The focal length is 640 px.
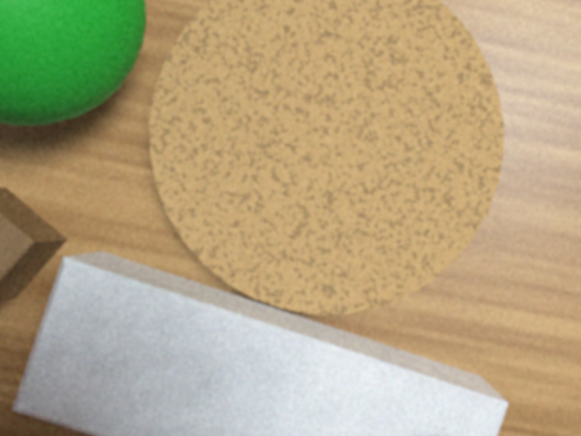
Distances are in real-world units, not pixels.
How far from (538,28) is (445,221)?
61 mm

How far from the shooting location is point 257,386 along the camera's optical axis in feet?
0.50

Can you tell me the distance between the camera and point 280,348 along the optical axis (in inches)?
5.96

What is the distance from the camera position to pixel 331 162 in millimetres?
177

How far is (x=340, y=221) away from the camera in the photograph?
176 millimetres

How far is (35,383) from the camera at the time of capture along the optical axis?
154mm

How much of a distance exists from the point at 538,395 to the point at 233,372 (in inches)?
3.52

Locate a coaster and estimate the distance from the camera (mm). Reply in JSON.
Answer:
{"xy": [326, 136], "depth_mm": 177}

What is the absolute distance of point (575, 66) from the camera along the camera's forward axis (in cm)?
17.7

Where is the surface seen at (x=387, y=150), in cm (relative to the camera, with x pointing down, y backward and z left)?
(-1.9, -17.6, -2.7)

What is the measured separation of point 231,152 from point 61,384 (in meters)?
0.07

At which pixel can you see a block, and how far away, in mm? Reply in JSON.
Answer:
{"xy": [251, 390], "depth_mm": 152}

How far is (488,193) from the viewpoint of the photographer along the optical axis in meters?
0.17

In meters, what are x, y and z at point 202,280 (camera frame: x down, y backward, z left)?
(0.017, -0.182, 0.024)

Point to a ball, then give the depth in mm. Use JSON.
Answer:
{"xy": [11, 34], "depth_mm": 133}

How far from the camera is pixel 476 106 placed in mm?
175
